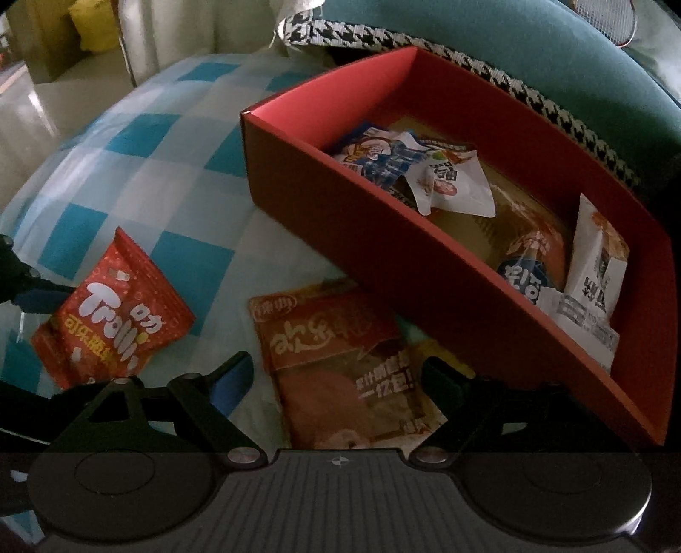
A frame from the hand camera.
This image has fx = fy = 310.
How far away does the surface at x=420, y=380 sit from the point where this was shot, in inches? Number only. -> 5.7
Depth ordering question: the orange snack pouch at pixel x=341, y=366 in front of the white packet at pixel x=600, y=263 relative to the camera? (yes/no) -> Yes
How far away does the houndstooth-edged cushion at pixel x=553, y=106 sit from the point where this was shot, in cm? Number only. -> 19.6
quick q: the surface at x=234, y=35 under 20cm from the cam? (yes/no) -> No
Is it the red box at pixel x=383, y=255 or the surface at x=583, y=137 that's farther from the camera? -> surface at x=583, y=137
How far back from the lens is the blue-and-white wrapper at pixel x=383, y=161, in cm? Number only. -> 18.3
